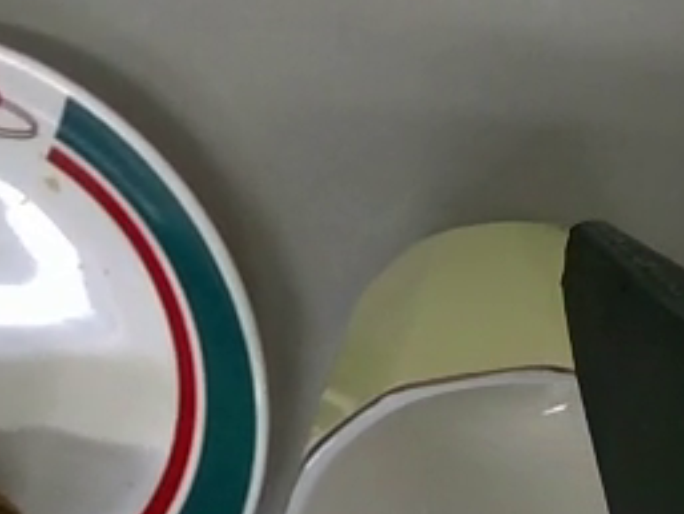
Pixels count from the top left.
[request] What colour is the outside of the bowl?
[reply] The outside of the bowl is pale yellow.
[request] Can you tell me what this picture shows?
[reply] It shows part of a shiny white plate with teal and red bands beside a pale yellow bowl with a white inside, on a grey surface, with a dark gripper finger at the right edge.
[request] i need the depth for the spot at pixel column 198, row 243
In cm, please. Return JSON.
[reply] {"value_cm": 26.4}
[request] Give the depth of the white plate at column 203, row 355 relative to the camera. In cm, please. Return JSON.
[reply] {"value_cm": 28.1}
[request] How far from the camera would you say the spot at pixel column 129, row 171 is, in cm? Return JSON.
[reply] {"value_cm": 26.1}
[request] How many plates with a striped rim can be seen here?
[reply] There is one plate with a striped rim.
